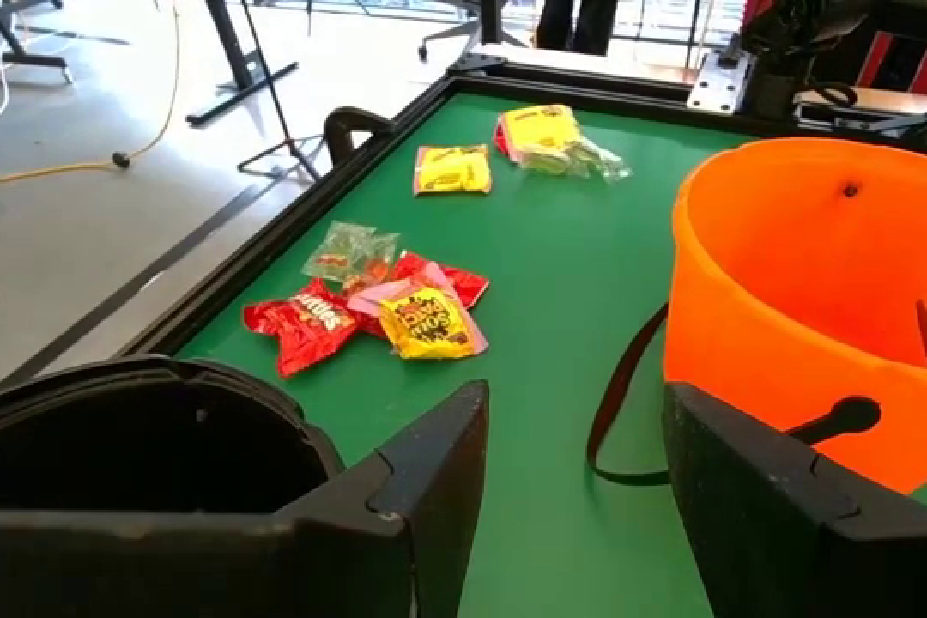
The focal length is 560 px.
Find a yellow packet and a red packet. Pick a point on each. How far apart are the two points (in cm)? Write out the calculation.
Yellow packet: pixel (454, 165), depth ≈ 54.1 cm
Red packet: pixel (308, 320), depth ≈ 38.5 cm
Offset in the image plane ≈ 17.2 cm
Depth offset = 54.1 − 38.5 = 15.6 cm
Total distance = √(offset in the image plane² + depth offset²) = √(17.2² + 15.6²) = 23.2 cm
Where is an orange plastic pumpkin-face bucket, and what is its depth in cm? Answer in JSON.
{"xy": [862, 273], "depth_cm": 33.9}
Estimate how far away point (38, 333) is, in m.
1.62
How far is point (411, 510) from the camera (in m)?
0.06
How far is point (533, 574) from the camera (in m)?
0.28
